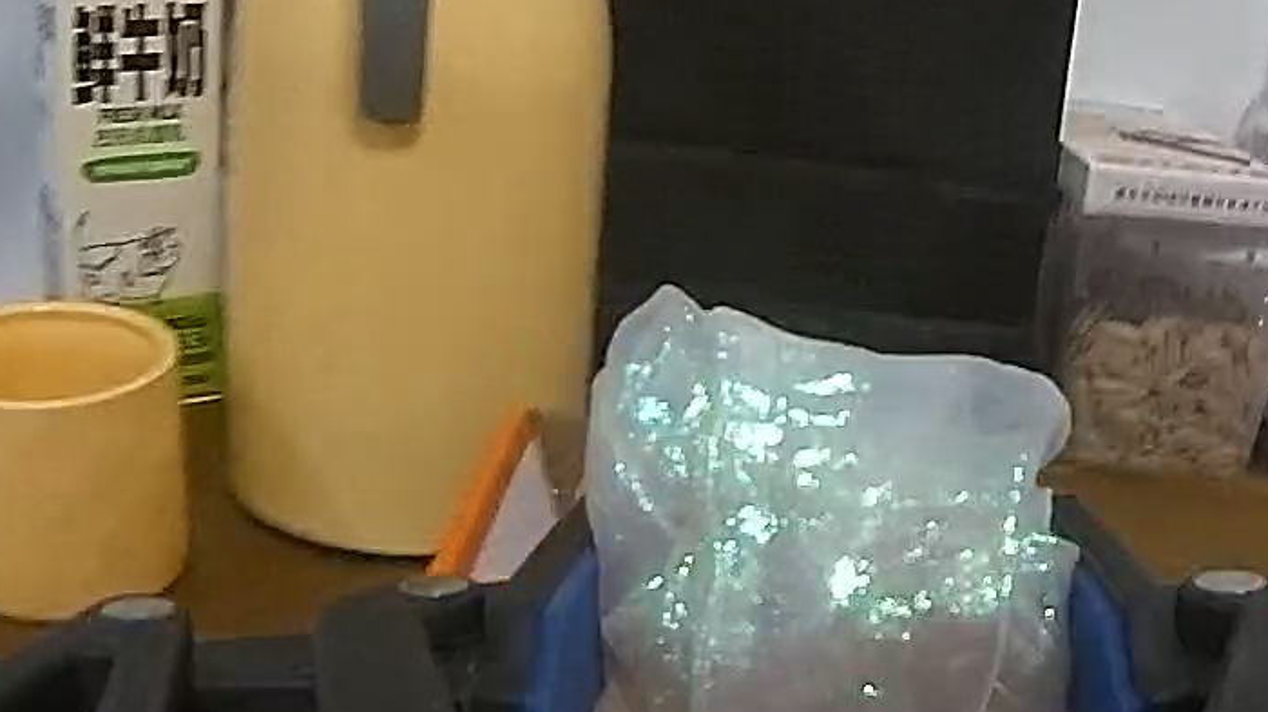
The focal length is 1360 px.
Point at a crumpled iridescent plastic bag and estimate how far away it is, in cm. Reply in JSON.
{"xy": [825, 578], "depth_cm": 12.7}
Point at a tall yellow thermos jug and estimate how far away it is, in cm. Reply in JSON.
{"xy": [417, 142], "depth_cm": 41.4}
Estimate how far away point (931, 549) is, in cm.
13.0
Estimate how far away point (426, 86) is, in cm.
41.0
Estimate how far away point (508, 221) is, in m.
0.437
